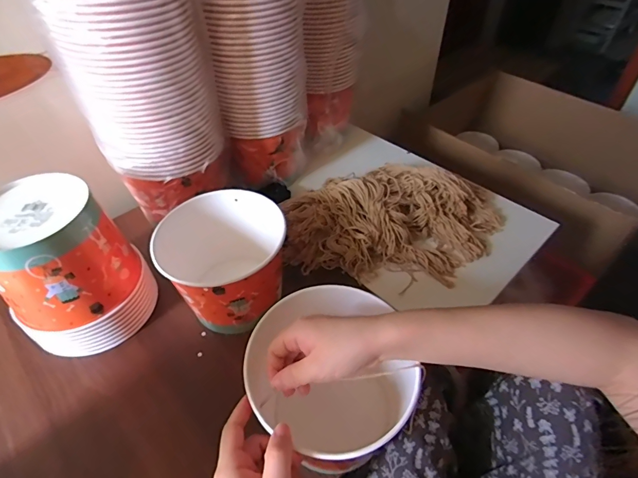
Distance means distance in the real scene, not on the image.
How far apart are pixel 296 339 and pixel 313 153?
0.54 meters

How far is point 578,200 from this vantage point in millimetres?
922

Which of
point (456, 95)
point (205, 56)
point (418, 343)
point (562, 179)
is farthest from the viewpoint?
point (456, 95)

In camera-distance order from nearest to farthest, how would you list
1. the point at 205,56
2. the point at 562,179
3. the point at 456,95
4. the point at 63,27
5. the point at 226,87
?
the point at 63,27 < the point at 205,56 < the point at 226,87 < the point at 562,179 < the point at 456,95

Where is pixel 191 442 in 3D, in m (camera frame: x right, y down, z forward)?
(-0.144, 0.231, 0.430)

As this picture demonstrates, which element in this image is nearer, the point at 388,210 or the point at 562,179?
the point at 388,210

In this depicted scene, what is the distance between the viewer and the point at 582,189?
4.506 feet

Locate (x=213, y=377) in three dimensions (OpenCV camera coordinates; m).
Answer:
(-0.137, 0.179, 0.489)

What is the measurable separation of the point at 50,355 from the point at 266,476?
1.309 feet

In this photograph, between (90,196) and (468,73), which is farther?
(468,73)

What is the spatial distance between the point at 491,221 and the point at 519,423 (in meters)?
0.33

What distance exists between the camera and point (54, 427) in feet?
1.46

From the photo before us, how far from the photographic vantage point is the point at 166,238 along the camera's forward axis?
0.49 meters

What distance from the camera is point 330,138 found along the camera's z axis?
79.1 cm

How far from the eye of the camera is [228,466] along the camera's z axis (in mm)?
288

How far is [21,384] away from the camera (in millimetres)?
486

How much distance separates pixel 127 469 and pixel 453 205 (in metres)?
0.59

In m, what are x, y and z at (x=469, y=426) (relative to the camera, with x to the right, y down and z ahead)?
(0.249, 0.311, 0.626)

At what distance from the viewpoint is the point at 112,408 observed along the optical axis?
45.0 cm

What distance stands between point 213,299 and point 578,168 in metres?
1.86

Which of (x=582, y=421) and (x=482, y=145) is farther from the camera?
(x=482, y=145)

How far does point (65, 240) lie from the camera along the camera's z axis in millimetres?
418

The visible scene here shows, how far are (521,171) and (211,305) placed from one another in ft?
2.96
